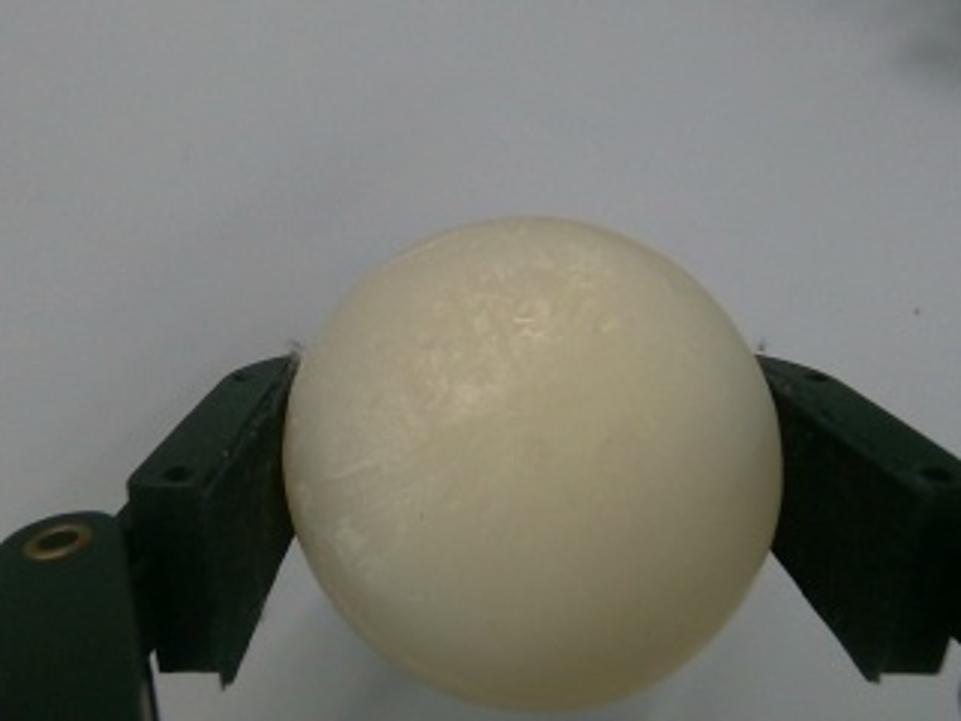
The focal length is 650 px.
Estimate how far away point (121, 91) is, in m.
0.22
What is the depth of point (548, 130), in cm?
21.0
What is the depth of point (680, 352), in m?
0.08
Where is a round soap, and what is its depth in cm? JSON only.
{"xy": [533, 455], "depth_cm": 7.2}
